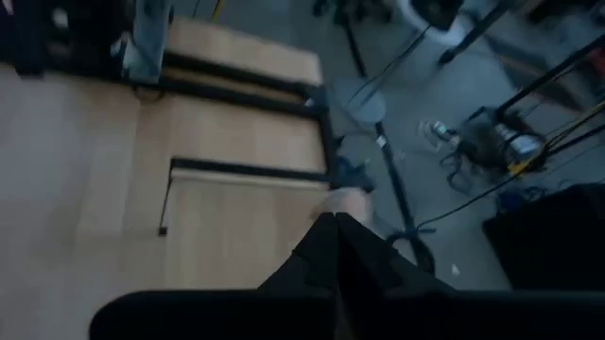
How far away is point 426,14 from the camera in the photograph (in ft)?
4.54

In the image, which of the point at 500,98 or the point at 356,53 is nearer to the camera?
the point at 356,53

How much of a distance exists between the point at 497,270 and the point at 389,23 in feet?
6.78

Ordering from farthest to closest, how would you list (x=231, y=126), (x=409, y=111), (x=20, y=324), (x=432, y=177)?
1. (x=409, y=111)
2. (x=432, y=177)
3. (x=231, y=126)
4. (x=20, y=324)

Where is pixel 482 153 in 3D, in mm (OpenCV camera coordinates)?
(1290, -133, 2227)

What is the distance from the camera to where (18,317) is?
292mm

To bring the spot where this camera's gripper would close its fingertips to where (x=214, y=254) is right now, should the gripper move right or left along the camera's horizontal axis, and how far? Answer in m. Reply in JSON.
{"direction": "left", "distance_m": 0.087}

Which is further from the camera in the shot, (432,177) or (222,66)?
(432,177)

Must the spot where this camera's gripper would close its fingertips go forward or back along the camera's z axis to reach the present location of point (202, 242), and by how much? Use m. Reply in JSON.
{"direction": "forward", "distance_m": 0.148}

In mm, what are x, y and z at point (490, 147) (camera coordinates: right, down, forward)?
(1404, -182, 2323)

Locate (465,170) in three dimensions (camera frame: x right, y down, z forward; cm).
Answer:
(108.0, -0.8, 206.4)

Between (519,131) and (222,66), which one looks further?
(519,131)

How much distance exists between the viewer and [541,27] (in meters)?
4.51

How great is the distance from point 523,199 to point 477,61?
1.65 metres

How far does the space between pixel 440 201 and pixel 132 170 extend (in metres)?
1.75

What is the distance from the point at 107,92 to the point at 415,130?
1.90 m

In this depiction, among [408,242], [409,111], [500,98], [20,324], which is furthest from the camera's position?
[500,98]

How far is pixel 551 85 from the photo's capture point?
3327mm

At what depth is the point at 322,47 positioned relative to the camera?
80.30 inches

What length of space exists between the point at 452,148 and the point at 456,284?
95.6 centimetres

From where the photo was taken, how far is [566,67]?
216.1cm

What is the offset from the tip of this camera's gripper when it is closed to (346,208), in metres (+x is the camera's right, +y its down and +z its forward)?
(0.025, 0.013, 0.156)

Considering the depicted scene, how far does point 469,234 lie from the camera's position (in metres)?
1.79

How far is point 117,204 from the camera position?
37.6cm

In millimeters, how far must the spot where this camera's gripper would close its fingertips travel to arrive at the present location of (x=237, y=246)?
180

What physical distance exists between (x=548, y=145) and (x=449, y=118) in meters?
0.64

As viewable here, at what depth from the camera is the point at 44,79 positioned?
1.343 ft
